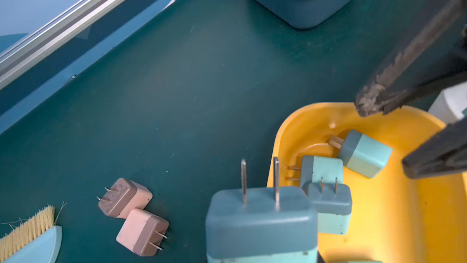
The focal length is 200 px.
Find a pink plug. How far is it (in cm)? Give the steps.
Pixel: (141, 235)
Edge pixels: (124, 223), (161, 242)
Apparent size = √((161 − 124)² + (242 − 223)²) = 42 px
Physical size ≈ 4.9 cm
Depth = focal length × physical size ÷ apparent size = 200 × 4.9 ÷ 42 = 23.3 cm
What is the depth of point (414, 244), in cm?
19.5
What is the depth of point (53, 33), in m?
0.37
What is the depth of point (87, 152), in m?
0.33
